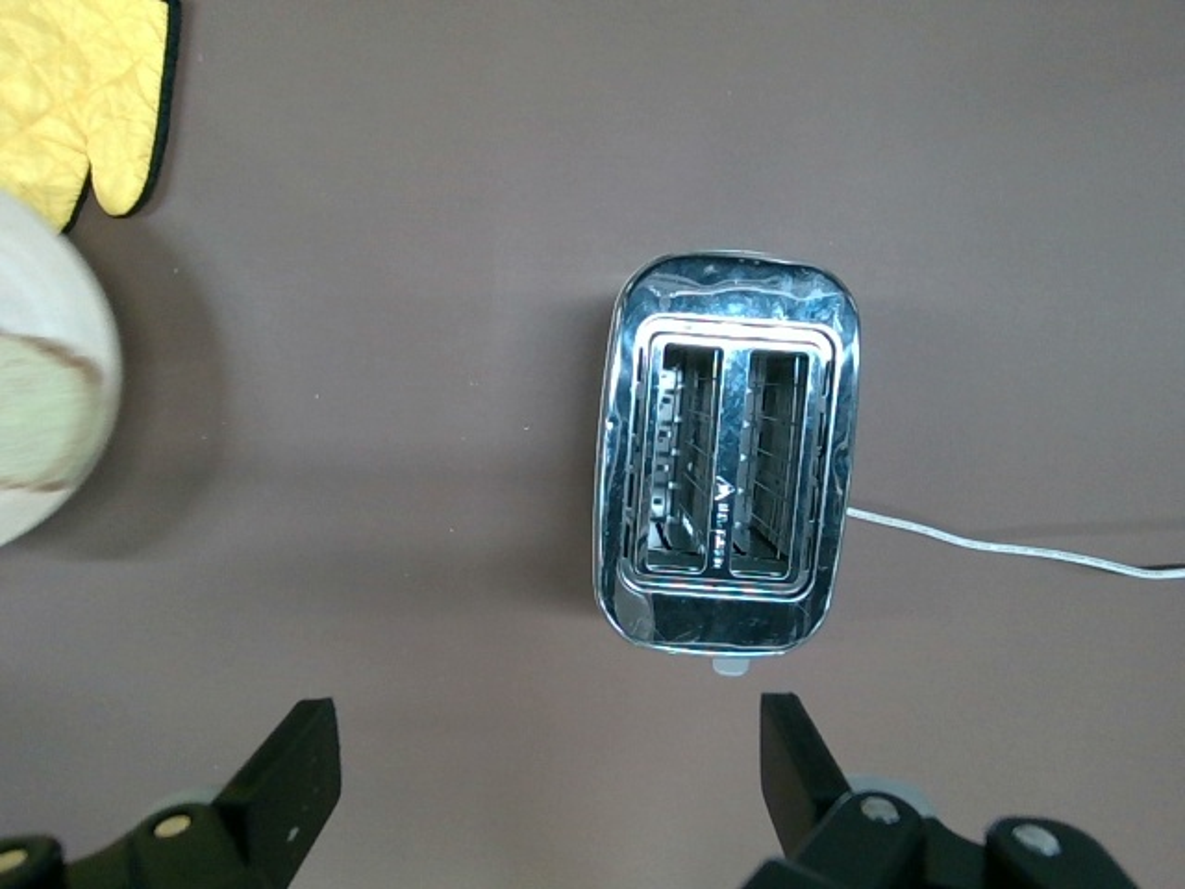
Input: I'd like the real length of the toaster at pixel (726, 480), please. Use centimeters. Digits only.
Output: 24.4
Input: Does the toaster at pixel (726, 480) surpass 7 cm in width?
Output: yep
